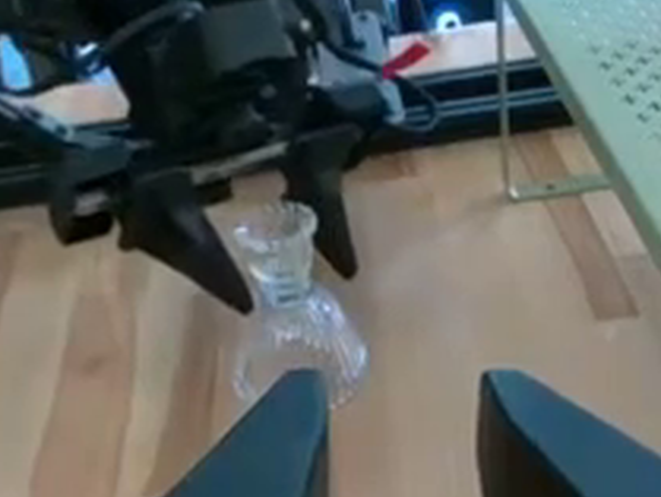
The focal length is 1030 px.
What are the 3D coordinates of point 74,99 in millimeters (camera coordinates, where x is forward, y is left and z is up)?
(812, 202, 117)

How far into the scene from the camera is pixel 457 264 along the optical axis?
58.5 centimetres

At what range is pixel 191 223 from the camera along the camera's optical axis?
0.486 meters

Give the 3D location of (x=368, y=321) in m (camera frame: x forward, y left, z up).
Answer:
(0.552, -0.020, -0.039)

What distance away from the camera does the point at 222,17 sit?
480 millimetres

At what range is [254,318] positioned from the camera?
1.739 feet

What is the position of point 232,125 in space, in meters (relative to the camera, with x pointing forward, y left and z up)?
(0.506, 0.048, 0.061)

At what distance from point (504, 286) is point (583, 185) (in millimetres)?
110

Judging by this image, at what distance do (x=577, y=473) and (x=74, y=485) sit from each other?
0.433 meters

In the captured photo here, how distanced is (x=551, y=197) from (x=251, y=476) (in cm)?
57.0

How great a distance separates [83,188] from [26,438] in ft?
0.440

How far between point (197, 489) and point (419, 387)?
434 millimetres

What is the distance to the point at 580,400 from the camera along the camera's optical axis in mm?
484

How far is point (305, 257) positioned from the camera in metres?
0.497

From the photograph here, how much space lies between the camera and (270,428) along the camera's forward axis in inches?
3.49

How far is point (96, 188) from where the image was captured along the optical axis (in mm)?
476

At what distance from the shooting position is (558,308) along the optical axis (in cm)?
54.1
